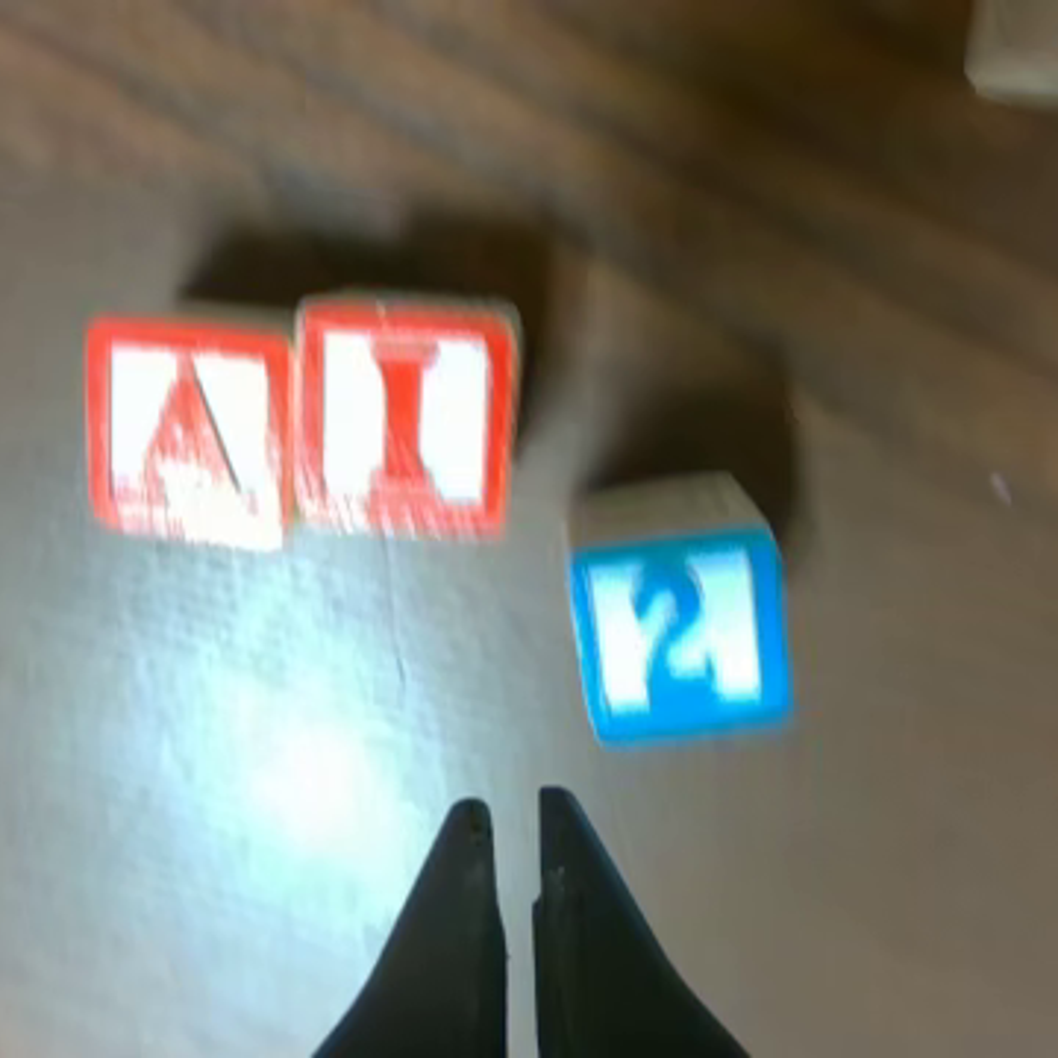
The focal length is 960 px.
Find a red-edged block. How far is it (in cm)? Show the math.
Position in the image: (407, 362)
Edges: (400, 532), (412, 300)
Span in the image = √((412 - 400)² + (532 - 300)²) = 232 px
Actual span ≈ 3.2 cm
Depth = focal length × actual span / span in the image = 960 × 3.2 / 232 = 13.2 cm
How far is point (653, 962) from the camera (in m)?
0.063
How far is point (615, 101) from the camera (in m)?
0.145
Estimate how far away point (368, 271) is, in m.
0.155
